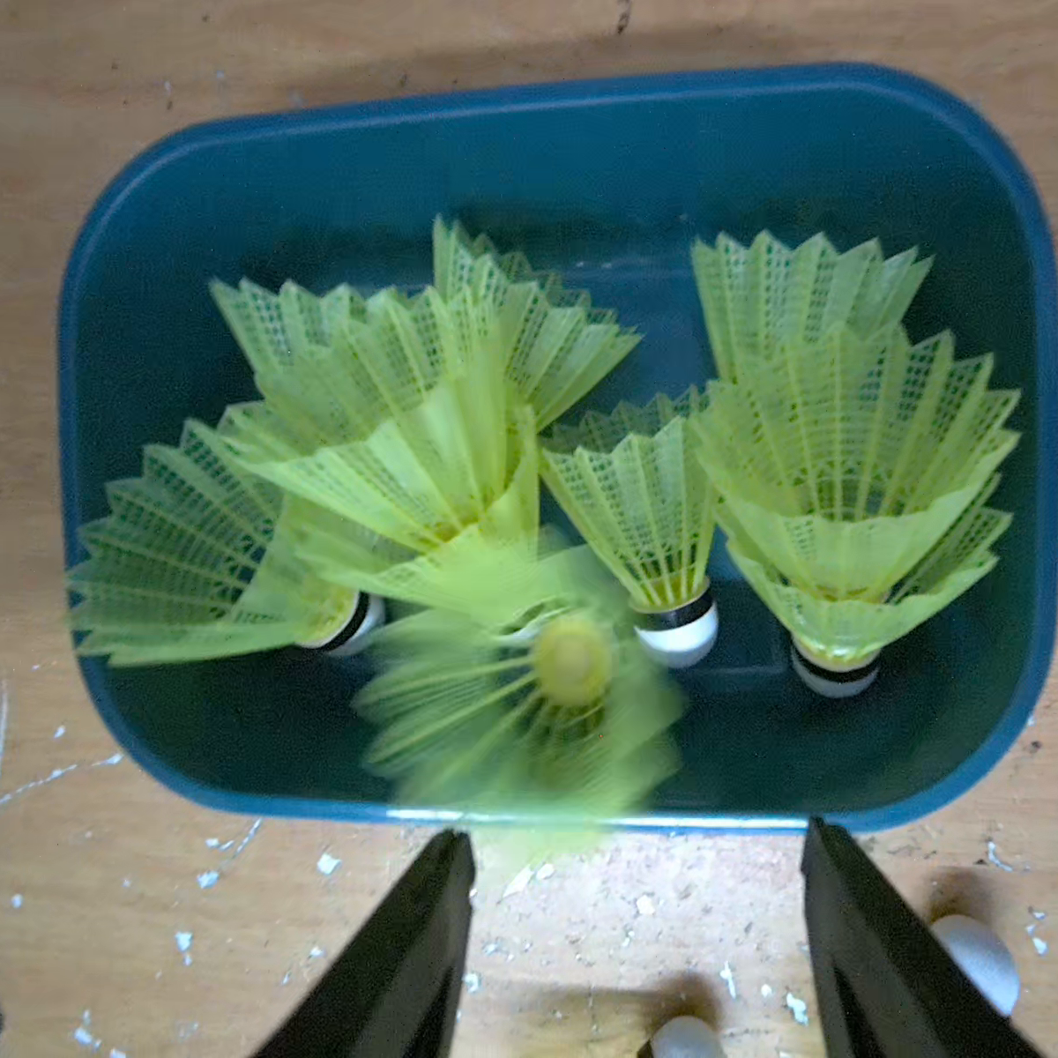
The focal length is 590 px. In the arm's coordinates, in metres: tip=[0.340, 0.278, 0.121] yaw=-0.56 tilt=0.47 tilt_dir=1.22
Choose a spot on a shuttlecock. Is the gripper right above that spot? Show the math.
Shuttlecock: pixel (779, 295)
Spot straight below the gripper: (653, 683)
Gap right in the picture ≈ 0.034 m
Gap up in the picture ≈ 0.105 m
Picture right, in the arm's axes = (cos(yaw), sin(yaw)) = (cos(-0.56), sin(-0.56)) = (0.847, -0.531)
Picture up, in the arm's axes = (-sin(yaw), cos(yaw)) = (0.531, 0.847)
Move = gap right × picture right + gap up × picture up = 0.034 × (0.847, -0.531) + 0.105 × (0.531, 0.847) = (0.085, 0.071) m
New position = tip + move = (0.340, 0.278) + (0.085, 0.071) = (0.425, 0.349) m
Distance to move = √(0.085² + 0.071²) = 0.111 m
Lined up (within 0.02 m)? 0.111 ≥ 0.02, so no
